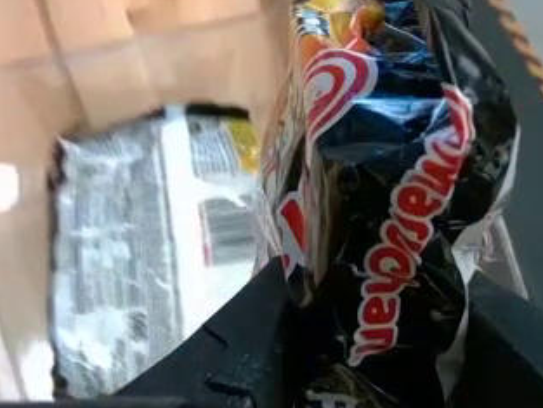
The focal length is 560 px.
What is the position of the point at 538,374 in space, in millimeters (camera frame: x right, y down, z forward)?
(30, 19, 61)

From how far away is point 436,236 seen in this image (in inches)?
2.91

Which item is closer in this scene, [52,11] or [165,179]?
[165,179]

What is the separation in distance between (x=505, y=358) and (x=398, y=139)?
31mm

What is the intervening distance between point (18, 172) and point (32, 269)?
50 millimetres

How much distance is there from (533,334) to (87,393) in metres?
0.218

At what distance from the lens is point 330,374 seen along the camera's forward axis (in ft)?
0.263

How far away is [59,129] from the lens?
1.000 feet

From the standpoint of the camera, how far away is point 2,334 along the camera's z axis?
0.284 m

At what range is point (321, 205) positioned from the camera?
0.076 m

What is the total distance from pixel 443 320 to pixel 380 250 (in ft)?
0.044

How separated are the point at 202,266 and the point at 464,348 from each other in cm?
18.5

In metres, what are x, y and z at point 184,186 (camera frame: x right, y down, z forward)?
(-0.039, -0.008, 0.262)

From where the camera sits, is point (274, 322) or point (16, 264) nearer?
point (274, 322)

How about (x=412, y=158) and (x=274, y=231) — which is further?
(x=274, y=231)

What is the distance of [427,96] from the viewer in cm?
7.5

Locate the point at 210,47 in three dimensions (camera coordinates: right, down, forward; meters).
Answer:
(-0.033, -0.088, 0.321)

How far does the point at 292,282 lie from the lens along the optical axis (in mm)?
86

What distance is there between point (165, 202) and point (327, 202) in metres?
0.193

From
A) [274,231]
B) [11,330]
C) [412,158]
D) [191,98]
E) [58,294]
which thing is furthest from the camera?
[191,98]

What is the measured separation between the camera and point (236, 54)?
32.2cm

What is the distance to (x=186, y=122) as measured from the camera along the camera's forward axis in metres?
0.271

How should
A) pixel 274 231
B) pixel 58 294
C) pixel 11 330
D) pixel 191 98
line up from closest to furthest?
1. pixel 274 231
2. pixel 58 294
3. pixel 11 330
4. pixel 191 98
